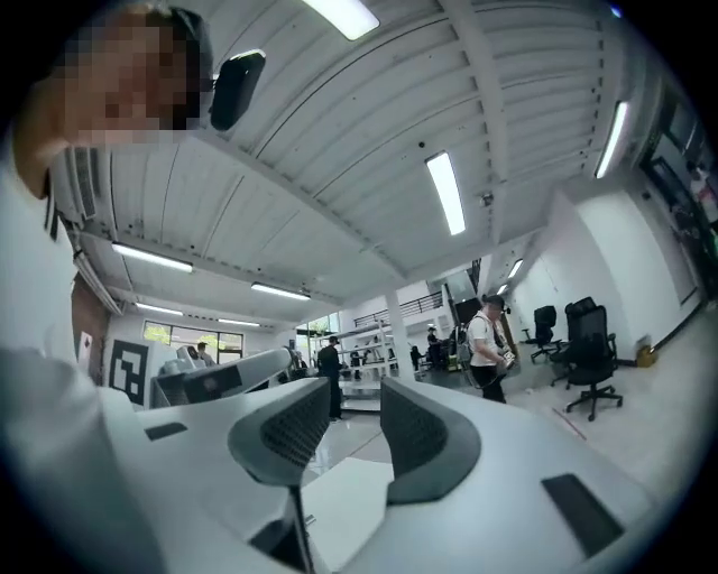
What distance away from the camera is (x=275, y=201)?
1.96 metres

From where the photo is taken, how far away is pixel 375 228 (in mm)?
2763

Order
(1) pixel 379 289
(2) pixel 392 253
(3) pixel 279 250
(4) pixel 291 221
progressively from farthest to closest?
(1) pixel 379 289
(2) pixel 392 253
(3) pixel 279 250
(4) pixel 291 221

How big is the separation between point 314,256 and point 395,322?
2.44 meters

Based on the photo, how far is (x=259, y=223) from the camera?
2.23 metres

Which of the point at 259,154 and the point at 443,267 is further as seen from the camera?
the point at 443,267

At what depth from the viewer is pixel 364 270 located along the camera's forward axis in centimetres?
386.7

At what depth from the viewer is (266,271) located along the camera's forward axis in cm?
330.0

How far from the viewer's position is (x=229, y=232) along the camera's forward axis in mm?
2211

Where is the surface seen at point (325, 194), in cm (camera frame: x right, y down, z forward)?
(-37.2, -131.8, 204.9)

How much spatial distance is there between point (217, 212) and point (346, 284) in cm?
312.6

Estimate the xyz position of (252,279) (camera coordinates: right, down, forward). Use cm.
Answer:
(-210.8, -28.9, 323.3)

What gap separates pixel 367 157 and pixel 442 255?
2.89m

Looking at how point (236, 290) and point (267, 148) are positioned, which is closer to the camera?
point (267, 148)

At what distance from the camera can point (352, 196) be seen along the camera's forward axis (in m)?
2.15

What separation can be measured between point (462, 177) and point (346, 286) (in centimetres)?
340.9

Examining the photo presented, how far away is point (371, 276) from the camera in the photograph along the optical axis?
13.627ft

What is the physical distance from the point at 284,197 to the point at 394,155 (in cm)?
140.2

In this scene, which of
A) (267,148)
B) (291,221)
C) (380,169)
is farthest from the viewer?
(291,221)

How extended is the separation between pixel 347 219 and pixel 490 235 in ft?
10.66

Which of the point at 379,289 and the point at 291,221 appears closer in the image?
the point at 291,221

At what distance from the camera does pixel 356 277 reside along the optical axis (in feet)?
13.36

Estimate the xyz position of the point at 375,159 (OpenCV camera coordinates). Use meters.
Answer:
(0.253, -1.588, 1.694)
